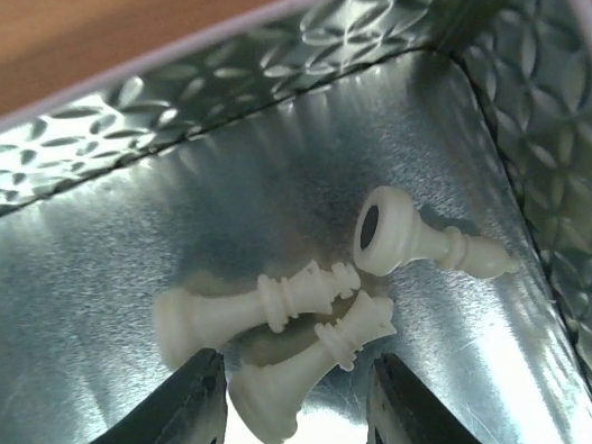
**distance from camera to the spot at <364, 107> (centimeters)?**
10.8

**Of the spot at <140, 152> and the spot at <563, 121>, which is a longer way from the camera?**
spot at <140, 152>

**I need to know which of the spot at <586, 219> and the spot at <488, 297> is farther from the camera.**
spot at <488, 297>

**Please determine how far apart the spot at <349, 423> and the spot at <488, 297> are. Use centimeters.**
4.7

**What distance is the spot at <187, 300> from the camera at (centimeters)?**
10.4

